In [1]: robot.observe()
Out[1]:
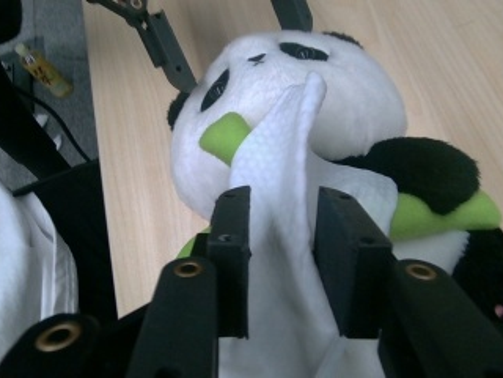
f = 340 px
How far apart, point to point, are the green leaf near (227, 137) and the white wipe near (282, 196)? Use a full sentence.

Taking depth into account, the green leaf near (227, 137) and the white wipe near (282, 196) are 0.051 m apart.

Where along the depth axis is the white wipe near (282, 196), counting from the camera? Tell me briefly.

The white wipe near (282, 196) sits 0.104 m from the camera.

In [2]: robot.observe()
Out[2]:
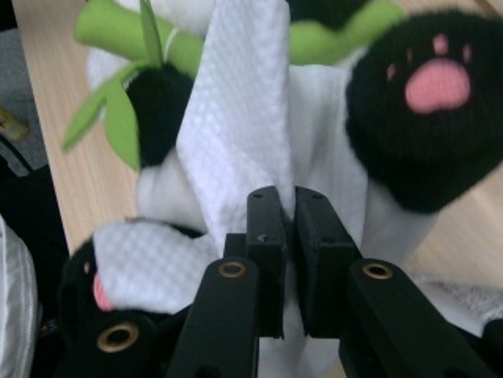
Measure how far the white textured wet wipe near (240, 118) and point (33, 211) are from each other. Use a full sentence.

The actual distance between the white textured wet wipe near (240, 118) and point (33, 211) is close to 0.327 m.

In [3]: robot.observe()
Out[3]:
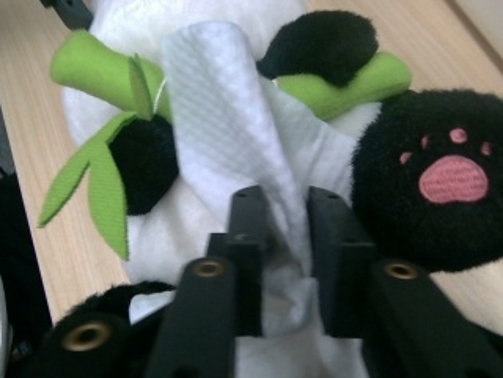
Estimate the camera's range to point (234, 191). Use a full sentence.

From where the picture was taken, point (234, 191) is about 0.105 m away.

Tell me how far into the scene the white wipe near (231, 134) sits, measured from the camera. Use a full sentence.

The white wipe near (231, 134) appears at a camera distance of 0.102 m.

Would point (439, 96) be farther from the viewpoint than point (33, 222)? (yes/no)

No

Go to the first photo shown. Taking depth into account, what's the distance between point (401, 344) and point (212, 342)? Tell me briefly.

Point (401, 344) and point (212, 342) are 0.039 m apart.

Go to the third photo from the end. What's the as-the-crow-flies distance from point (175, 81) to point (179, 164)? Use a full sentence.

Measured in 3D, the distance from point (175, 81) to point (179, 164) is 0.044 m.

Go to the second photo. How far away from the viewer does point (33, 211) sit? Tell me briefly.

In camera coordinates, point (33, 211) has a depth of 0.346 m.

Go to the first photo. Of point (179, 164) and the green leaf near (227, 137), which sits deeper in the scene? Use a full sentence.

For point (179, 164) versus the green leaf near (227, 137), the deeper object is point (179, 164).

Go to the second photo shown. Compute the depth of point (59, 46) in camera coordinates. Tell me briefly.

The camera is separated from point (59, 46) by 0.304 m.

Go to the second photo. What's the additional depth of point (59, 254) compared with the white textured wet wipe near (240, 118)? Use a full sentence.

The depth of point (59, 254) exceeds that of the white textured wet wipe near (240, 118) by 0.216 m.

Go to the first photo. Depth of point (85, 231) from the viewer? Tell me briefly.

Point (85, 231) lies at roughly 0.367 m from the camera.

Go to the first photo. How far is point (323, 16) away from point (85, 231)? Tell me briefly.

The distance of point (323, 16) from point (85, 231) is about 0.322 m.

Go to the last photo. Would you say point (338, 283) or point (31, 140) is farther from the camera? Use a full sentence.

Of the two, point (338, 283) and point (31, 140), the farther is point (31, 140).

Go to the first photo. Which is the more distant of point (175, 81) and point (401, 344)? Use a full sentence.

Of point (175, 81) and point (401, 344), the more remote from the camera is point (175, 81).

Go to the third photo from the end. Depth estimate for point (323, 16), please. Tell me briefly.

From the lens, point (323, 16) is about 0.308 m away.

